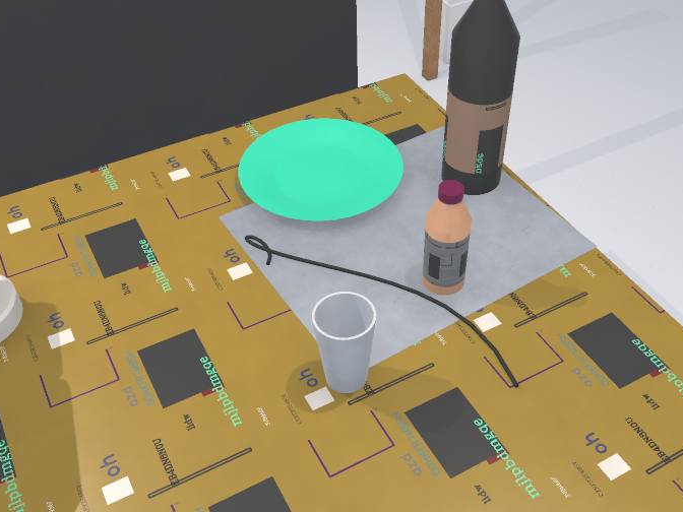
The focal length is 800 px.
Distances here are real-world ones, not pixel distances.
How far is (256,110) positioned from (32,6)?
1.463 feet

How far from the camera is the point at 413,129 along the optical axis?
4.198 feet

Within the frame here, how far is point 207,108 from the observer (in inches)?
58.77

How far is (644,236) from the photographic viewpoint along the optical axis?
6.428 feet

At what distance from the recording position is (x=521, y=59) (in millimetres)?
2561

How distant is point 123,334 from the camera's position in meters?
0.992

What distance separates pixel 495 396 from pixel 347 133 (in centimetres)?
52.0

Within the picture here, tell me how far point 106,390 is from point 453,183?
1.529 ft

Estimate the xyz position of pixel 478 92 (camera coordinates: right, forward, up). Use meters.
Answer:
(0.178, 1.039, 0.212)

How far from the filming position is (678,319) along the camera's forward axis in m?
1.764

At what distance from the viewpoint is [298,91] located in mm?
1566

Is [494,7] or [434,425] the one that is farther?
[494,7]

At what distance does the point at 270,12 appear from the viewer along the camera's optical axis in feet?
4.690

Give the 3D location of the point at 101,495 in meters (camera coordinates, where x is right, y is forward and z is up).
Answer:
(-0.246, 0.838, -0.246)

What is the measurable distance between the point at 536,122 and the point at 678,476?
162.4cm
